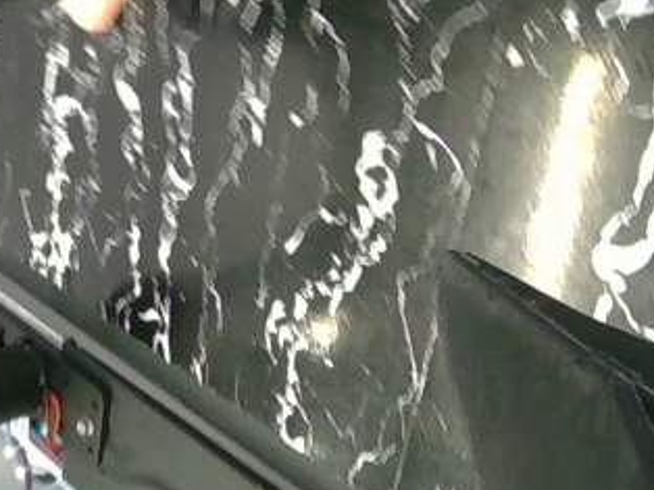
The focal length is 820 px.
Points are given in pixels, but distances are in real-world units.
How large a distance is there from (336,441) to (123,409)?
0.202 metres

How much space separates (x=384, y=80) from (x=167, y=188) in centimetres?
19.2

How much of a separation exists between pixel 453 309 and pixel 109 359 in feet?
1.723

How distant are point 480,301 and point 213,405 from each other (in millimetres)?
456

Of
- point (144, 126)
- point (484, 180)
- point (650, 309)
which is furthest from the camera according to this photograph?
point (144, 126)

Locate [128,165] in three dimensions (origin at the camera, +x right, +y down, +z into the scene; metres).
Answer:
(-0.144, -0.057, 0.578)

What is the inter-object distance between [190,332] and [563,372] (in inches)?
18.88

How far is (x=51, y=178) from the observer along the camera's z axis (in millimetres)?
645

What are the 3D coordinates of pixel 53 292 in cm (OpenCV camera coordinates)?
(-22.9, 4.1, 66.6)

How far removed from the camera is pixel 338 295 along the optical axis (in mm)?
477

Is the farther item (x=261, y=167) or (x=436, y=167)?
(x=261, y=167)

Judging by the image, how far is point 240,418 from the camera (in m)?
0.550

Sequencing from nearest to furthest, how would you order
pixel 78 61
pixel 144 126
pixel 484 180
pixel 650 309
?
pixel 650 309
pixel 484 180
pixel 144 126
pixel 78 61

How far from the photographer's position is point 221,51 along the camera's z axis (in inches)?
19.82

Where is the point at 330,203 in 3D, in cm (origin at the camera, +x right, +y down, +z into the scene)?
(0.1, -2.4, 46.9)

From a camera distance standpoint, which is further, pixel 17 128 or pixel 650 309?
pixel 17 128

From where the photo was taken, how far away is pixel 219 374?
552 mm

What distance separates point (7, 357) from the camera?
0.655 metres

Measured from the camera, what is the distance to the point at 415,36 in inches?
16.45

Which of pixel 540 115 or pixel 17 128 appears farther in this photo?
pixel 17 128

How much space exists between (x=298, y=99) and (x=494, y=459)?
365mm

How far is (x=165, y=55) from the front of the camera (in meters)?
0.537

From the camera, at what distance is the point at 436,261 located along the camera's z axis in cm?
43.4
